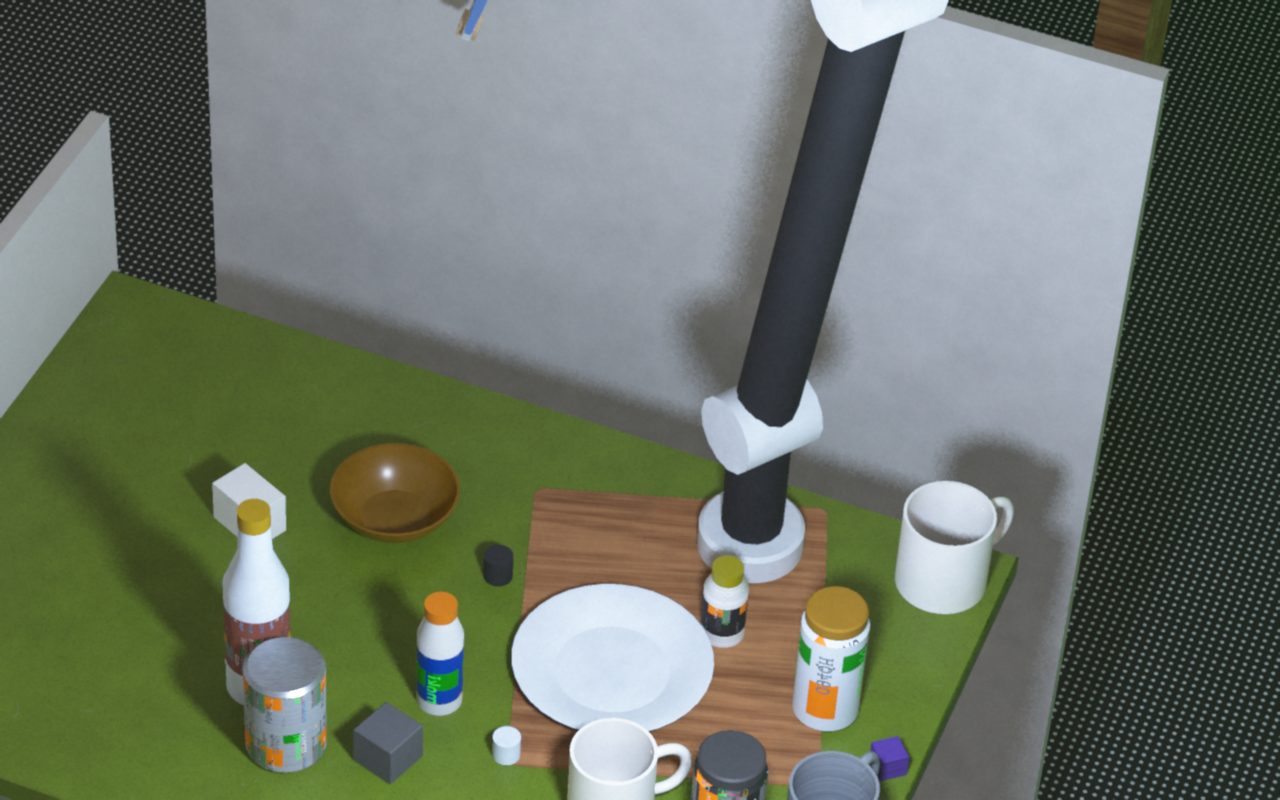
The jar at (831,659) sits 3.6m from the camera.
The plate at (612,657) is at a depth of 3.7m.
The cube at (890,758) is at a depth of 3.6m.
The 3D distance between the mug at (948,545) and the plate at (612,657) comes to 0.4m.
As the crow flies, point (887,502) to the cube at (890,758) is 0.7m.
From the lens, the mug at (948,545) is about 3.8m away.
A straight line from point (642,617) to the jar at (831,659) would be 0.2m long.
